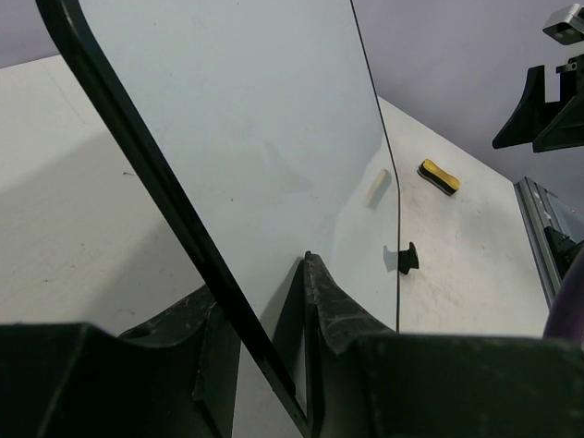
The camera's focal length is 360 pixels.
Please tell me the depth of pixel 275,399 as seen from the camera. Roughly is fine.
Roughly 25 centimetres from the viewpoint.

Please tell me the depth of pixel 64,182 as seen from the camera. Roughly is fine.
Roughly 29 centimetres from the viewpoint.

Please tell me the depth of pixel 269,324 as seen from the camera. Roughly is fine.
Roughly 11 centimetres from the viewpoint.

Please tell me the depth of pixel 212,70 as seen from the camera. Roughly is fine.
Roughly 11 centimetres from the viewpoint.

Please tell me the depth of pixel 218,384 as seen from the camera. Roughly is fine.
Roughly 9 centimetres from the viewpoint.

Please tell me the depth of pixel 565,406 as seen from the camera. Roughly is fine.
Roughly 3 centimetres from the viewpoint.

